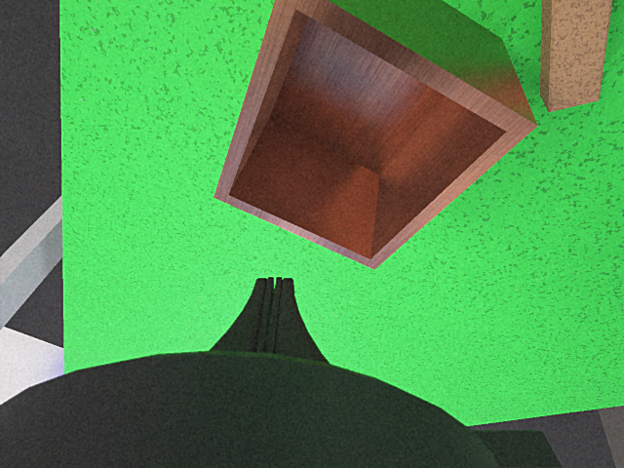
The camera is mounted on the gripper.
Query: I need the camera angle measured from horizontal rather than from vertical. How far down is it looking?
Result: 41 deg.
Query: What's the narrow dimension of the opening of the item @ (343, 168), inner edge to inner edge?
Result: 6.7 cm.
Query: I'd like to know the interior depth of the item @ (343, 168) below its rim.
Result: 6.0 cm.
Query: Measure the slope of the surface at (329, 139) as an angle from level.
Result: 0 deg.
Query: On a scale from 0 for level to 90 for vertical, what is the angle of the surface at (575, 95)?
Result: 0 deg.
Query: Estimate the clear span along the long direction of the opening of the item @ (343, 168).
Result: 7.5 cm.
